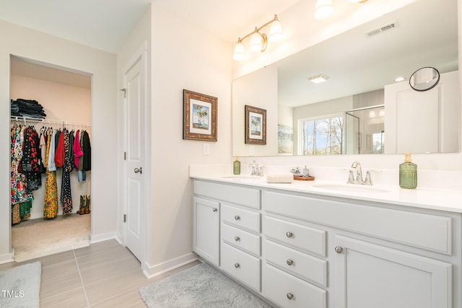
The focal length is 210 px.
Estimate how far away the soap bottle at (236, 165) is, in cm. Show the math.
Opposite edges: (236, 156), (236, 175)
Actual size ≈ 20.4 cm
Size in pixels = 175 − 156 = 19 px
Distance from the camera = focal length × actual size ÷ size in pixels = 210 × 20.4 ÷ 19 = 225.5 cm
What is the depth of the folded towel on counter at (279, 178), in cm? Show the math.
Opposite edges: (266, 178), (293, 178)
Actual size ≈ 20.2 cm
Size in pixels = 293 − 266 = 27 px
Distance from the camera = focal length × actual size ÷ size in pixels = 210 × 20.2 ÷ 27 = 157.1 cm
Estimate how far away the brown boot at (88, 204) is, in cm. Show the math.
Opposite edges: (87, 195), (87, 213)
Actual size ≈ 33.0 cm
Size in pixels = 213 − 195 = 18 px
Distance from the camera = focal length × actual size ÷ size in pixels = 210 × 33.0 ÷ 18 = 385.0 cm
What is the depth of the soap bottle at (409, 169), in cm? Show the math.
Opposite edges: (408, 153), (408, 189)
Actual size ≈ 21.7 cm
Size in pixels = 189 − 153 = 36 px
Distance from the camera = focal length × actual size ÷ size in pixels = 210 × 21.7 ÷ 36 = 126.6 cm
